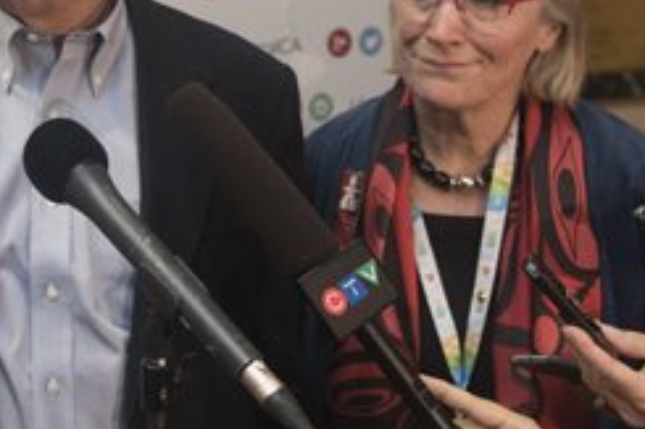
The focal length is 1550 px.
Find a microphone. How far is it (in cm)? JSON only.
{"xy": [338, 290], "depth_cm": 103.3}
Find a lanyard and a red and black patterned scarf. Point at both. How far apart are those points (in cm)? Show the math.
Lanyard: pixel (483, 272), depth ≈ 154.1 cm
Red and black patterned scarf: pixel (512, 327), depth ≈ 151.6 cm
Offset in the image plane ≈ 5.7 cm
Depth offset = 154.1 − 151.6 = 2.5 cm
Straight-line distance = √(offset in the image plane² + depth offset²) = √(5.7² + 2.5²) = 6.2 cm
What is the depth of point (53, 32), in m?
1.499
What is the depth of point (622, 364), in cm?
130.1
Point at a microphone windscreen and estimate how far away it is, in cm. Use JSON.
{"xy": [254, 182], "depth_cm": 110.7}
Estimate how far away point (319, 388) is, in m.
1.605
